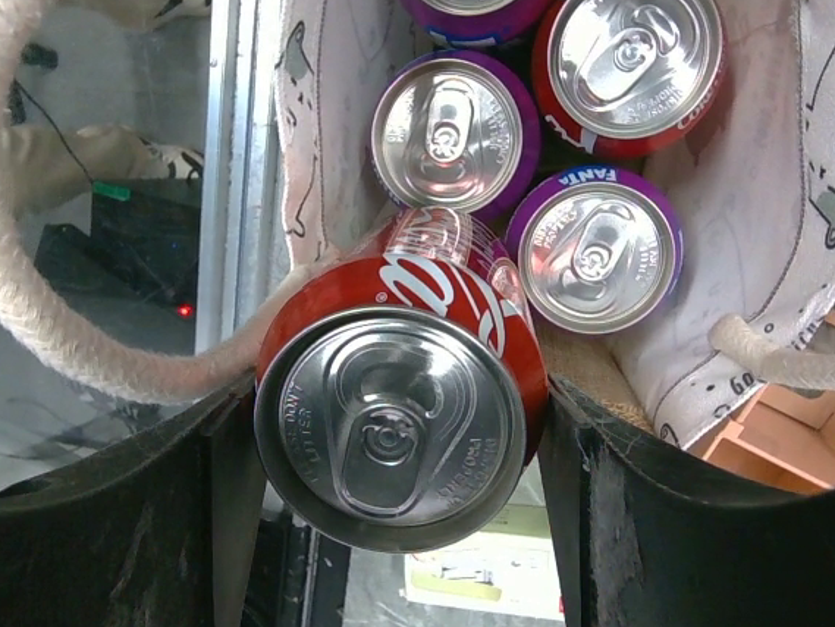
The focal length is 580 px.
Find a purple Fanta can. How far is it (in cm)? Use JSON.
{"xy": [468, 3], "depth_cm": 19.1}
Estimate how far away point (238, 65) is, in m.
0.328
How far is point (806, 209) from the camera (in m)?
0.175
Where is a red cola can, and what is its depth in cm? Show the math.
Pixel: (628, 55)
Edges: (533, 61), (727, 61)
Apparent size = 727 − 533 = 194 px
Real size ≈ 6.2 cm
Distance = focal length × real size ÷ apparent size = 580 × 6.2 ÷ 194 = 18.5 cm
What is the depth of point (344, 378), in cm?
11.6
